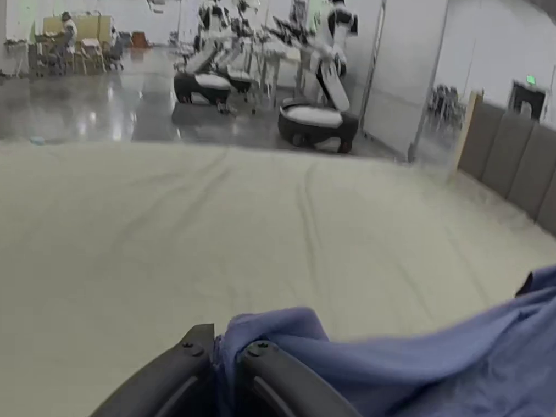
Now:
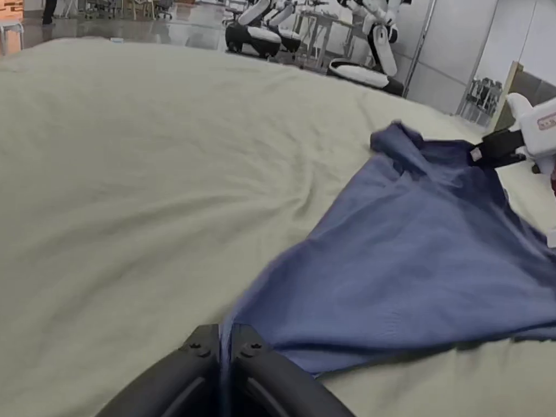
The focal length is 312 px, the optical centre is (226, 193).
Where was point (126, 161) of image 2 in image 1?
[12, 407]
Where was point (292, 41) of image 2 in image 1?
[242, 82]
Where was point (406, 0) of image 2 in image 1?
[352, 30]
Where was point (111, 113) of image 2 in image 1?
[1, 309]
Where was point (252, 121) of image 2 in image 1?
[160, 293]
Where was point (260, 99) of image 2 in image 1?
[178, 237]
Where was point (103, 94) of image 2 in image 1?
out of view
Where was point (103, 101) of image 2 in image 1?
out of view
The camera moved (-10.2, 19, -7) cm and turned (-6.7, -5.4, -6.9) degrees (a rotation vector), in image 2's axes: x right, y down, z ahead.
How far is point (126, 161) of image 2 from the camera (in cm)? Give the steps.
In image 1: (12, 407)
Lens distortion: too large to triangulate
Depth by eye ≈ 31.9 cm
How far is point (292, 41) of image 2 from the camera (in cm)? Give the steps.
In image 1: (242, 82)
Lens distortion: too large to triangulate
Depth by eye ≈ 465.9 cm
